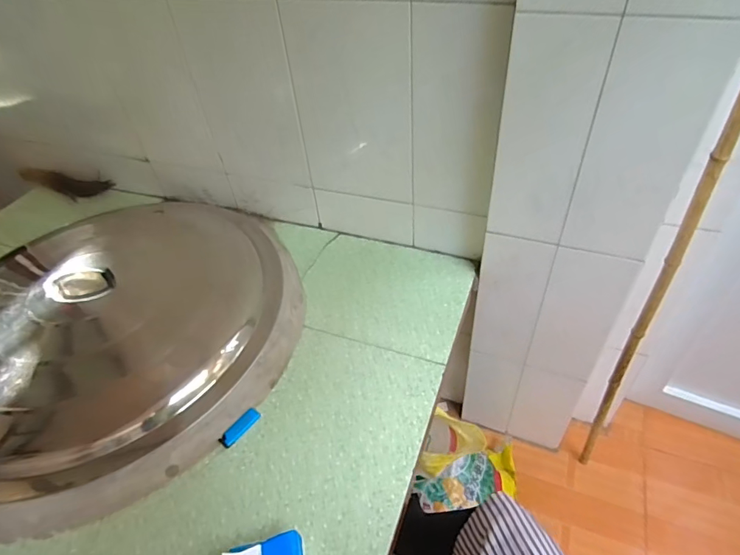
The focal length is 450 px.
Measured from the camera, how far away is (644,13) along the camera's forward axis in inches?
23.55

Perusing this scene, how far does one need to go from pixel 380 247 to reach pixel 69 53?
88.6 centimetres

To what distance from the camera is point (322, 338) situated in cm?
92.0

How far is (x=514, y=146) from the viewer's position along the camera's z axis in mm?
783

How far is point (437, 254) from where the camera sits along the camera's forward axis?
107.7 cm

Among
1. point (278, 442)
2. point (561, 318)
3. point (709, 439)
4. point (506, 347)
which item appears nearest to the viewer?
point (278, 442)

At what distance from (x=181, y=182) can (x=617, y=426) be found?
4.809ft

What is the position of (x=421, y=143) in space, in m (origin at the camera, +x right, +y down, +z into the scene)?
(0.101, -0.263, 0.894)

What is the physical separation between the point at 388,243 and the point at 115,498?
73.7cm

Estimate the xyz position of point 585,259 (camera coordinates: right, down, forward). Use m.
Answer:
(0.417, -0.035, 0.882)

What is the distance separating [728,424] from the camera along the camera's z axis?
1325mm

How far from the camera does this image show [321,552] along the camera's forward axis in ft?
2.134

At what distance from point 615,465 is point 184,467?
1.179m

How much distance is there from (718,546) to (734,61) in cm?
119.6

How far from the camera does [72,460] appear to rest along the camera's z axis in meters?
0.839

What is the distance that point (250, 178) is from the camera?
114.8cm

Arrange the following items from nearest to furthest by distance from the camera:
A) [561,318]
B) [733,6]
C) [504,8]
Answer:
[733,6] → [504,8] → [561,318]

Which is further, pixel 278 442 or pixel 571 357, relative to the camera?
pixel 571 357

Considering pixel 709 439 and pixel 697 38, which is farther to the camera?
pixel 709 439

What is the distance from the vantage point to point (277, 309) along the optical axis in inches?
36.50

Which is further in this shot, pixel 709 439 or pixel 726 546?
pixel 709 439

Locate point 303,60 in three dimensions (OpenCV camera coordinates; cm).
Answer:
(-12.8, -41.6, 87.2)

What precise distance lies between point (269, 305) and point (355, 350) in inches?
7.93
